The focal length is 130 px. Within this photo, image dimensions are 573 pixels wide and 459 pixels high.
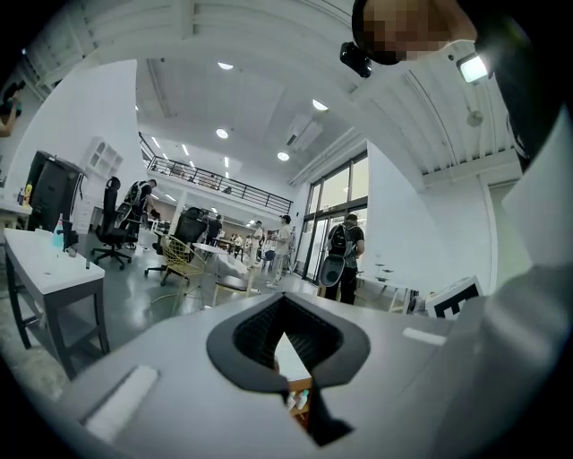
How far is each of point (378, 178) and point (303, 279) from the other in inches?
156.94

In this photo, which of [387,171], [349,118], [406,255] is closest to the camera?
[349,118]

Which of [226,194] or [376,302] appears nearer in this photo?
[376,302]

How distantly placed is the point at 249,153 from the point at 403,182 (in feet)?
20.888

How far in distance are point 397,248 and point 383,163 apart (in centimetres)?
202.7

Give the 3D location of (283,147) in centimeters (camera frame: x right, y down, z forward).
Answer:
(7.7, -355.9, 561.1)

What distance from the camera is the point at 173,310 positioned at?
979 mm

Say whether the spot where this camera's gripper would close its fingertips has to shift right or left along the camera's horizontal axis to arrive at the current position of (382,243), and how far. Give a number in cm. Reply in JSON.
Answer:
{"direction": "right", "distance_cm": 194.8}

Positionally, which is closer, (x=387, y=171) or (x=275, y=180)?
(x=387, y=171)

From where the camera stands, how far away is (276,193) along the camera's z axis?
7.002 meters

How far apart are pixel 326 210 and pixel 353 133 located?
2.699 metres

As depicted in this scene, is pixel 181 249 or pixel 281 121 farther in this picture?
pixel 281 121

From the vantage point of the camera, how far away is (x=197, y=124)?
15.107 ft

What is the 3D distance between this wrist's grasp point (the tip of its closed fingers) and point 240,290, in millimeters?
1293

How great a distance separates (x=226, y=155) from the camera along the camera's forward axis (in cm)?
617.5

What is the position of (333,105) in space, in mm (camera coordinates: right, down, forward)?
(521, -1214, 1038)

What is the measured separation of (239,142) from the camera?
5.634 metres

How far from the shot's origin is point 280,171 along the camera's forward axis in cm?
707.0

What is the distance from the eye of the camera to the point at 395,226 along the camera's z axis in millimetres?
2094

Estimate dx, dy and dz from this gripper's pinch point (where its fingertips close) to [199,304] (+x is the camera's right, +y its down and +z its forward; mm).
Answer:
(-968, 861, 1190)

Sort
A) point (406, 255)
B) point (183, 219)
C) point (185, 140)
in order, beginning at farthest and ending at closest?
1. point (185, 140)
2. point (406, 255)
3. point (183, 219)

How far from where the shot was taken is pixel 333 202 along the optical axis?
4577mm

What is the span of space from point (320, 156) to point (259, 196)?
3.408 meters

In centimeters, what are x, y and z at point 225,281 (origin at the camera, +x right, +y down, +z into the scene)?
(-57.1, 56.7, 125.1)

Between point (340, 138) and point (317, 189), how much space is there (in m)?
2.468

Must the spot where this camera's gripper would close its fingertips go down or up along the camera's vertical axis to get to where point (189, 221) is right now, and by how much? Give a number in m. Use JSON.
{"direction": "up", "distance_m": 0.108}

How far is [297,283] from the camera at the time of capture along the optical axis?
12.848 feet
